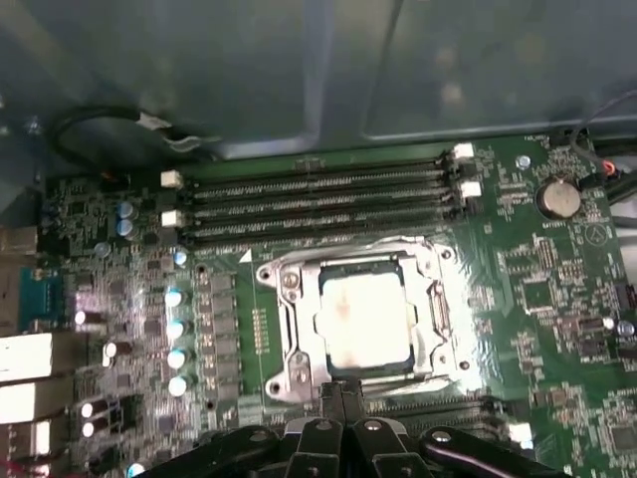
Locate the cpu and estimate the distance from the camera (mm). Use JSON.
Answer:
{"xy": [367, 319], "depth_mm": 193}

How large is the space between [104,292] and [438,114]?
0.19m

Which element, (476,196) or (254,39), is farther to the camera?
(476,196)

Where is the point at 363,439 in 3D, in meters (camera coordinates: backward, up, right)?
(-0.101, -0.050, 0.012)

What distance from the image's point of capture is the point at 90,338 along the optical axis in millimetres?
195

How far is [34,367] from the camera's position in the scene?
16.4cm

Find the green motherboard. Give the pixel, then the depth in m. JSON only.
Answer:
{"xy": [557, 289], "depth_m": 0.207}

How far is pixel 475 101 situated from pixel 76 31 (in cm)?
16.1

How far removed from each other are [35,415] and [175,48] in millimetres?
158

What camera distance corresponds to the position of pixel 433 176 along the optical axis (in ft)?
0.69

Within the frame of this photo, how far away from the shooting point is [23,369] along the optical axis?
163 millimetres

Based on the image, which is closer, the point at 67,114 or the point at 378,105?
the point at 67,114

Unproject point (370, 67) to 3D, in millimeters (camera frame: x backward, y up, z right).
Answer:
(-150, 68, 20)

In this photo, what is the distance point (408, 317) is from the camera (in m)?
0.20

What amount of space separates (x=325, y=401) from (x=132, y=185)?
0.15 meters

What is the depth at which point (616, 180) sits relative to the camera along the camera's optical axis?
0.752 ft

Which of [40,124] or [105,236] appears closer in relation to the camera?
[40,124]

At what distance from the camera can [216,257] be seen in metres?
0.20

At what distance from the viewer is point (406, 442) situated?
4.04 inches
